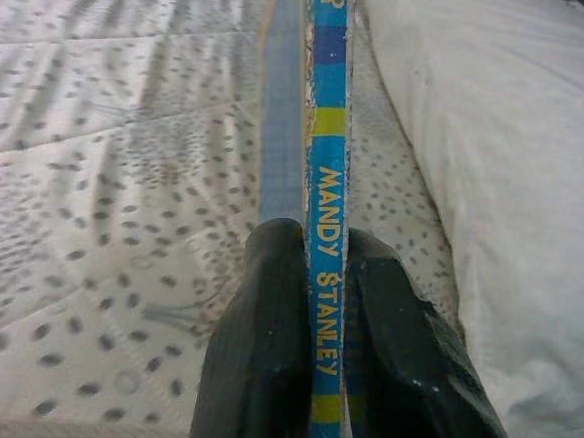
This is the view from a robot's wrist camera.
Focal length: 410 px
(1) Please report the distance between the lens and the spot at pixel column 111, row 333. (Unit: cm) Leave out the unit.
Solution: 20.6
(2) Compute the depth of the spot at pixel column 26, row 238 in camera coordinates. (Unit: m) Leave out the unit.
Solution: 0.217
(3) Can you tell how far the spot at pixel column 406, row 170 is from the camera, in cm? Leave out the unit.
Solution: 44.1
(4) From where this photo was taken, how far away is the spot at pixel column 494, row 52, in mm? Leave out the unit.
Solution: 397
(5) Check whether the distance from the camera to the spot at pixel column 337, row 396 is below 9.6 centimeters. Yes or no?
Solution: Yes.
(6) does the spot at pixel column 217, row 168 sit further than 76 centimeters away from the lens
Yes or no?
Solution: No.
